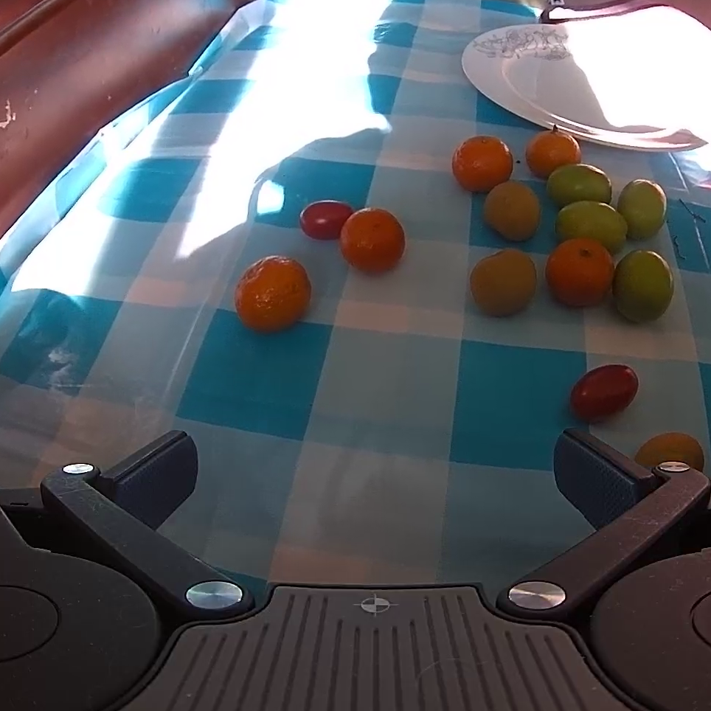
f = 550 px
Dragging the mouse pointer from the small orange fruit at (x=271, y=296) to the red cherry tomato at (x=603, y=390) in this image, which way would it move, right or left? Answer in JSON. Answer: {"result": "right"}
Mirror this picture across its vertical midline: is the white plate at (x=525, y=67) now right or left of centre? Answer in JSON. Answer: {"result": "left"}
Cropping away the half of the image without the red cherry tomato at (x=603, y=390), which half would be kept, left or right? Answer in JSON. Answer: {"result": "right"}
